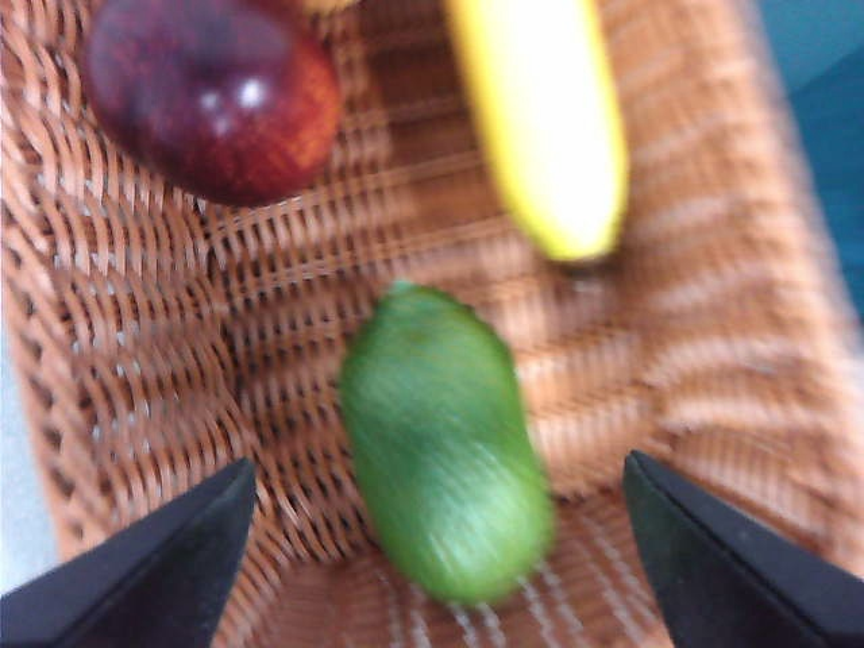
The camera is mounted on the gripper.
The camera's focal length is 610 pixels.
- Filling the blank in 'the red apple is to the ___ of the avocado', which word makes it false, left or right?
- Right
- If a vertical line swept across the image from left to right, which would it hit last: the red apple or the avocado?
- The avocado
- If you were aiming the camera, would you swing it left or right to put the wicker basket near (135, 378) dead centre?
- Left
